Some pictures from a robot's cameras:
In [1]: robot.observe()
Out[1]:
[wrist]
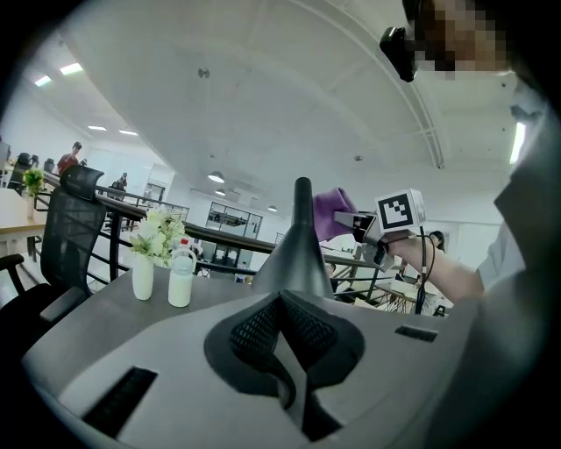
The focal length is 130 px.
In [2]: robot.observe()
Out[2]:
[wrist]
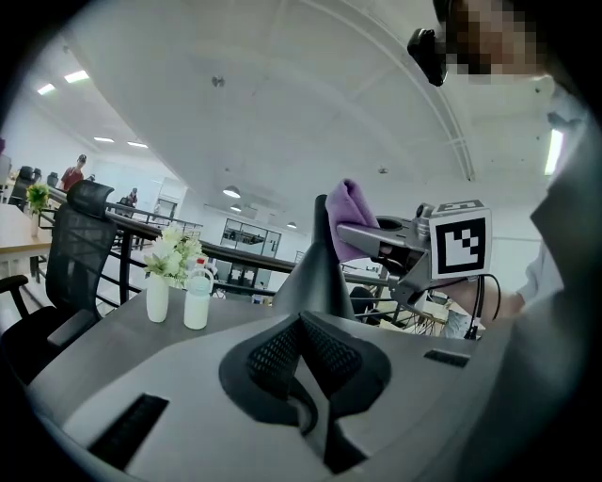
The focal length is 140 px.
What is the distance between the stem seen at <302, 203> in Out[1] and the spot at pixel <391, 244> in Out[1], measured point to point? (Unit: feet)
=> Around 0.6 ft.
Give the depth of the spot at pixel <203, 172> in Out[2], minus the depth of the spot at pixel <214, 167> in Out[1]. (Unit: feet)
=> -2.6 ft.
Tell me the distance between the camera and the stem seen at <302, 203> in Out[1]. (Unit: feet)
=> Around 0.9 ft.
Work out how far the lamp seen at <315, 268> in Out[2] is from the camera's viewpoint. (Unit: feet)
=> Around 0.7 ft.
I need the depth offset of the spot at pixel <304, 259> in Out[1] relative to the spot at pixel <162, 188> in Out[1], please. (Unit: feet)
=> Around -12.4 ft.
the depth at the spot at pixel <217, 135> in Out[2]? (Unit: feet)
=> Around 8.7 ft.
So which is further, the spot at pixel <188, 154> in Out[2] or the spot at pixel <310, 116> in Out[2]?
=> The spot at pixel <188, 154> in Out[2].
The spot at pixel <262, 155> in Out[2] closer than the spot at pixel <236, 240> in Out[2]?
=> Yes.
